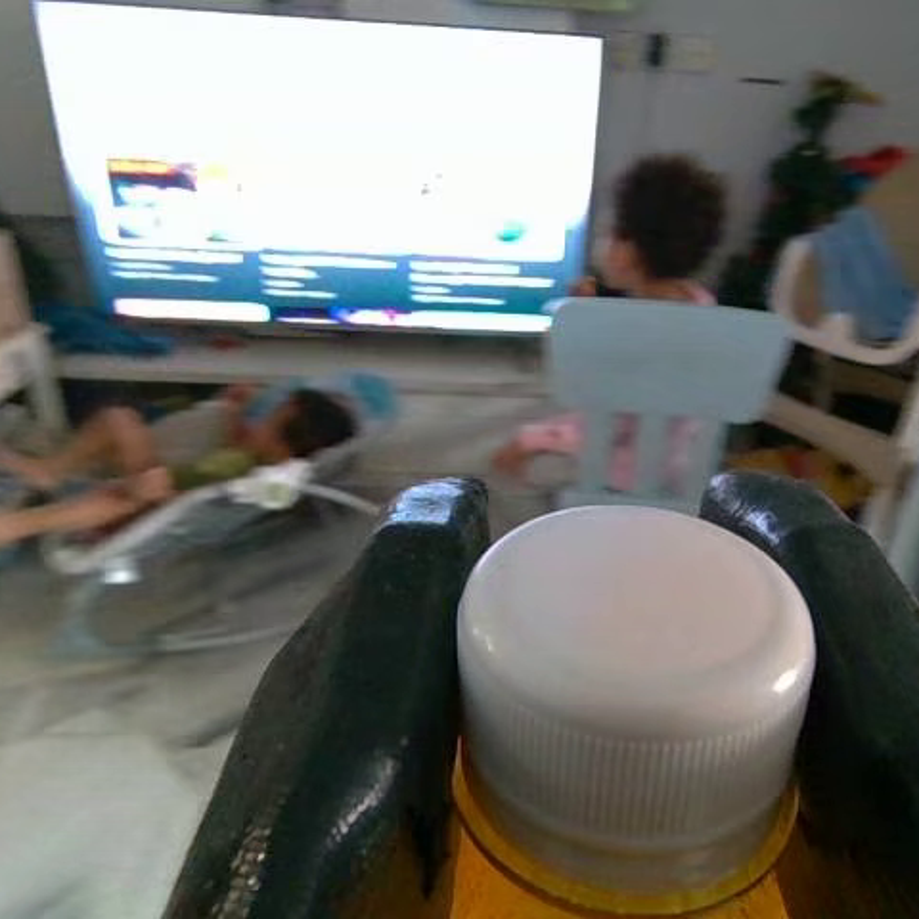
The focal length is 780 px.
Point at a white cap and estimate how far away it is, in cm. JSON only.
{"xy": [632, 672], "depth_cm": 5.9}
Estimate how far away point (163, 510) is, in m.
1.225
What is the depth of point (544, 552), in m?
0.071
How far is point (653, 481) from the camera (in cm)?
129.8
